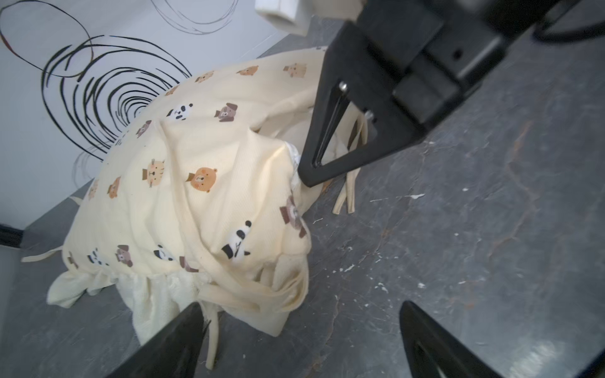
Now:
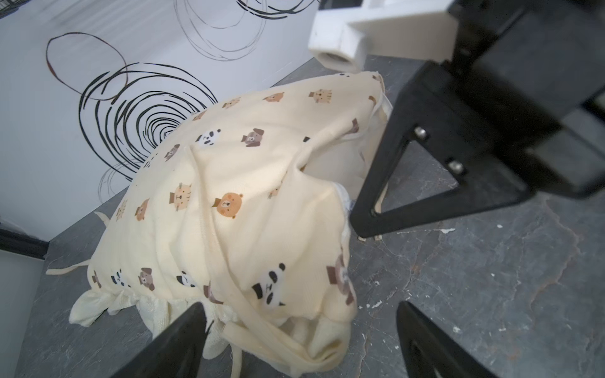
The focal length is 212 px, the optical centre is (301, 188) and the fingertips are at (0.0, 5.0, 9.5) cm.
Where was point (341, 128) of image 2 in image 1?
[304, 99]
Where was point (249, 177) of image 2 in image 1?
[222, 151]
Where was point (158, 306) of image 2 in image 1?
[138, 282]
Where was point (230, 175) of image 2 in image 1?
[203, 150]
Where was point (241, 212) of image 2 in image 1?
[215, 186]
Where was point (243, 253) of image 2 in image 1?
[213, 220]
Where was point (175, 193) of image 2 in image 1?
[147, 169]
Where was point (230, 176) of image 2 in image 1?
[203, 150]
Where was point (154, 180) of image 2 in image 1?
[125, 157]
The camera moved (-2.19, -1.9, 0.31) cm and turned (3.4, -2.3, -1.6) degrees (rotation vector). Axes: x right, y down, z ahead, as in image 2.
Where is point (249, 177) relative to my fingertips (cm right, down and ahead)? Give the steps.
In image 1: (222, 151)
Lens distortion: small, but non-square pixels can throw off triangulation
Depth by eye ~ 18.8 cm
Right of the camera = (x - centre x) * depth / focal length = (249 - 301) * 18.8 / 212 = -4.6 cm
Down from the camera = (y - centre y) * depth / focal length = (177 - 188) * 18.8 / 212 = -1.0 cm
Offset = (right, down, depth) - fingertips = (-4.6, -1.0, 18.8) - (0.0, 5.0, 9.5) = (-4.6, -6.0, 9.3) cm
Is that point where the fingertips would close? no
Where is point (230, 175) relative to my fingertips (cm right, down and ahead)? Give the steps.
In image 1: (203, 150)
Lens distortion: small, but non-square pixels can throw off triangulation
Depth by eye ~ 19.8 cm
Right of the camera = (x - centre x) * depth / focal length = (230 - 301) * 19.8 / 212 = -6.6 cm
Down from the camera = (y - centre y) * depth / focal length = (175 - 188) * 19.8 / 212 = -1.2 cm
Offset = (right, down, depth) - fingertips = (-6.6, -1.2, 19.8) - (0.0, 5.0, 9.5) = (-6.6, -6.2, 10.3) cm
Is that point where the fingertips would close? no
